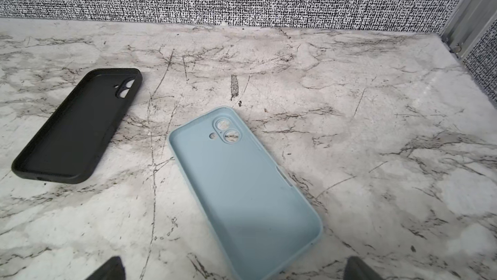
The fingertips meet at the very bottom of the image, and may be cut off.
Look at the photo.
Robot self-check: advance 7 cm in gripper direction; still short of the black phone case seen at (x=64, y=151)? yes
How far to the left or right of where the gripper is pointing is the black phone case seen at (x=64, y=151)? left: 16.3 cm
